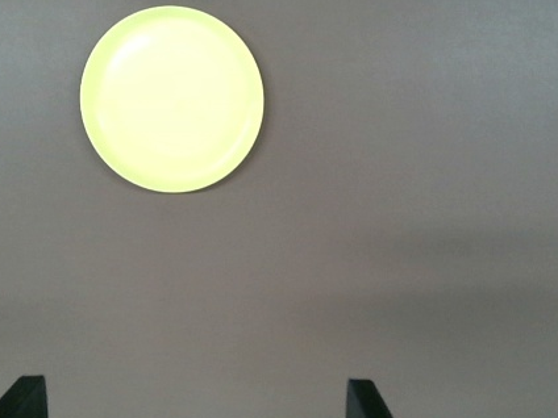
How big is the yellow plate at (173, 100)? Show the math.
Real span ≈ 18.3 cm
Opposite edges: (171, 7), (171, 191)
Span in the image = 191 - 7 = 184 px
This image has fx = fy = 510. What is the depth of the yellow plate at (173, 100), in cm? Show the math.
Depth = focal length * real span / span in the image = 510 * 18.3 / 184 = 50.7 cm
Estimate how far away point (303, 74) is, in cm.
52.3
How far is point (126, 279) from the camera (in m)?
0.561
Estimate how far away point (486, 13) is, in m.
0.511
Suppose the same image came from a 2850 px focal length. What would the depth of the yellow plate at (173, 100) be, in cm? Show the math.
Depth = focal length * real span / span in the image = 2850 * 18.3 / 184 = 283.5 cm
